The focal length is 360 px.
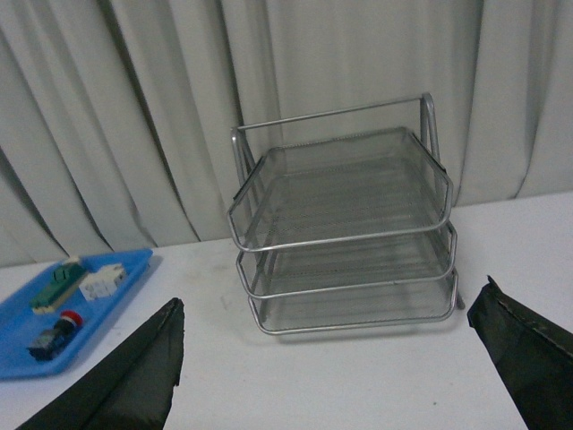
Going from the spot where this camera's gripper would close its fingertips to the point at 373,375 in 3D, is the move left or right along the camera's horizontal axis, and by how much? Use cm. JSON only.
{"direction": "right", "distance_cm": 9.2}

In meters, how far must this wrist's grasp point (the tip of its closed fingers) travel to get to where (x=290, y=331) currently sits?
0.40

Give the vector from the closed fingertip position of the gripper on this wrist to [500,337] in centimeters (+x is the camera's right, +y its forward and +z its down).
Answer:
(4.6, -1.1, 0.7)

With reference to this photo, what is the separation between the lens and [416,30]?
0.56m

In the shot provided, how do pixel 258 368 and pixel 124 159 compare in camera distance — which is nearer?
pixel 258 368

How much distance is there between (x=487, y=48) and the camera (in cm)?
56.4

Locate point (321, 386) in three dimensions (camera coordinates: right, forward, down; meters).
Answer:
(0.040, 0.409, 0.193)

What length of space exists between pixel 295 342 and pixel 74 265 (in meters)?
0.50

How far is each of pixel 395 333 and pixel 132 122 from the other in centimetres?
56.9

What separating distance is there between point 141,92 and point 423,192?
518 mm

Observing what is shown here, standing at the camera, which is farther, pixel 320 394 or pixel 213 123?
pixel 213 123

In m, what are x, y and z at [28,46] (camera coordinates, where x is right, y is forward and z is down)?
(-0.439, 0.600, -0.294)

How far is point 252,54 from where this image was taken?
23.30 inches

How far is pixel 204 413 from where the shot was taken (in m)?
0.40

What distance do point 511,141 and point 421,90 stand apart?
193 millimetres

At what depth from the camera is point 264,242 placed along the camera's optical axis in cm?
48.4

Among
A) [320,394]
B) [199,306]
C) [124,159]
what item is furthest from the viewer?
[124,159]

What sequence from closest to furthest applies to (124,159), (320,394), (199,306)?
(320,394) → (199,306) → (124,159)

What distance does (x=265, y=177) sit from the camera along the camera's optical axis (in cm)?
59.4

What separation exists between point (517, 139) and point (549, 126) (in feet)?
0.17

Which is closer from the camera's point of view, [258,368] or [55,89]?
[258,368]

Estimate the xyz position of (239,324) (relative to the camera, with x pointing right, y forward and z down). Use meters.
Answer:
(-0.069, 0.521, 0.154)

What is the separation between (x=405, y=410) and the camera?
0.37m

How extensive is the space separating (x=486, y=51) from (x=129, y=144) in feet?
2.10

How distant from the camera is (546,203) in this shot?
0.66 m

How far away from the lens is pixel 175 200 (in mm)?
737

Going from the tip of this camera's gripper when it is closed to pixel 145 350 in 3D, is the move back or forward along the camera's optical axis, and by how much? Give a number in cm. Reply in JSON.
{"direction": "back", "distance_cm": 2.3}
